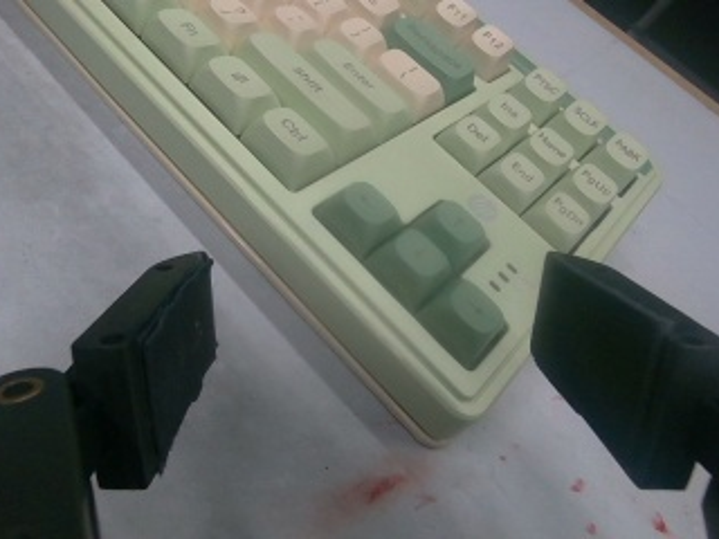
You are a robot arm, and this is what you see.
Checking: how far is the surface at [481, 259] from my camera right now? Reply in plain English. The depth of the surface at [481, 259] is 14.0 cm.
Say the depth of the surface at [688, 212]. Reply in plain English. The camera sees the surface at [688, 212] at a depth of 25.6 cm.
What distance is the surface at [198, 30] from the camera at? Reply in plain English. Looking through the camera, the surface at [198, 30] is about 14.0 cm away.
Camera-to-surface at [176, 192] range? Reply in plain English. The surface at [176, 192] is at a depth of 14.0 cm.
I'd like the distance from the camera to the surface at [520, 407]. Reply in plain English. From the lens, the surface at [520, 407] is about 14.6 cm away.
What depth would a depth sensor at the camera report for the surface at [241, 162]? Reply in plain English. The estimated depth of the surface at [241, 162] from the camera is 12.8 cm.
